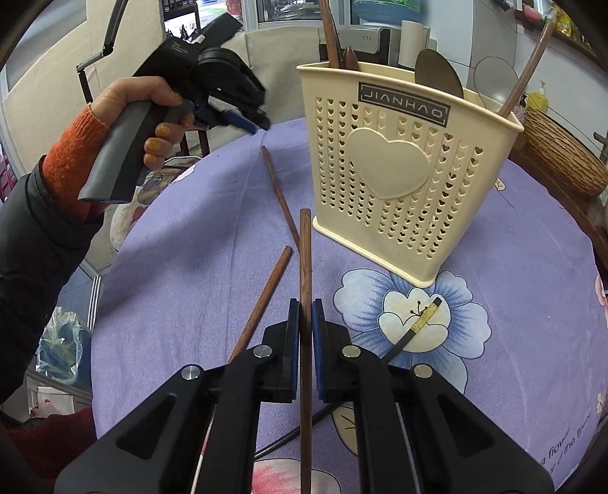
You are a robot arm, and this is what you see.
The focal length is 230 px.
Which is closer: the spot at pixel column 443, row 256, the spot at pixel column 318, row 43?
=> spot at pixel column 443, row 256
Quick one: depth of the spot at pixel column 437, row 247 (m)? Leave out the unit.
=> 0.150
What's the depth to the spot at pixel column 404, row 399 (m)? Leave out the unit.
=> 0.060
From this vantage point, how far off is the spot at pixel column 204, row 179 (m)? Leave out the unit.
=> 0.310
How far away does the spot at pixel column 403, row 102 sit from the point where this was shot (m)? Leave out the unit.
=> 0.098
Quick check: how far is the spot at pixel column 318, row 43 from the spot at pixel column 403, row 102 (m)? Leave out the unit.
=> 0.966
From the spot at pixel column 204, row 179, how far is the spot at pixel column 443, row 256 (m)? Leave out the unit.
=> 0.312
